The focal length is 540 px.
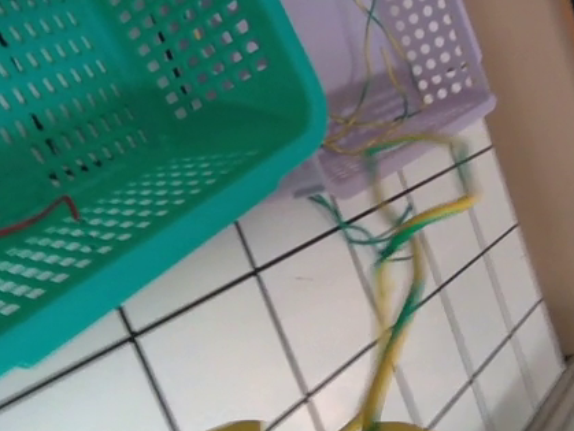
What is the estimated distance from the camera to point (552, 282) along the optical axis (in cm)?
69.6

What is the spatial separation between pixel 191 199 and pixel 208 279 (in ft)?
0.383

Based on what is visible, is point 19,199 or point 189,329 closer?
point 19,199

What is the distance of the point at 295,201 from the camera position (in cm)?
41.8

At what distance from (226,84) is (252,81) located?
0.018 metres

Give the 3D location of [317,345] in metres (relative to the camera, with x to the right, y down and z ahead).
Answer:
(0.023, 0.098, 0.403)

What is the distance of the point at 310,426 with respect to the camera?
0.384m

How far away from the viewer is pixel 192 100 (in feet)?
1.101

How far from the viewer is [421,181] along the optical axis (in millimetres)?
533

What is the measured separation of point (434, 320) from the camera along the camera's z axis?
1.657 ft

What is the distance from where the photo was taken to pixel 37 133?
0.301 metres

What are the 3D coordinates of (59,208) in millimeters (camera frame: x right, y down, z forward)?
(-120, -3, 292)

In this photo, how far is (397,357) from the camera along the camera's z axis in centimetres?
45.9

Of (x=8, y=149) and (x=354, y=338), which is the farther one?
(x=354, y=338)

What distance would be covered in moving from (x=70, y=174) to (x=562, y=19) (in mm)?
558

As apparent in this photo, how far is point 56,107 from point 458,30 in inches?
13.57

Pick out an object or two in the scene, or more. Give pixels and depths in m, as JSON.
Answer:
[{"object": "lilac basket", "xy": [432, 29], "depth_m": 0.497}]

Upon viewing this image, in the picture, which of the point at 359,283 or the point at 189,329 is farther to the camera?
the point at 359,283
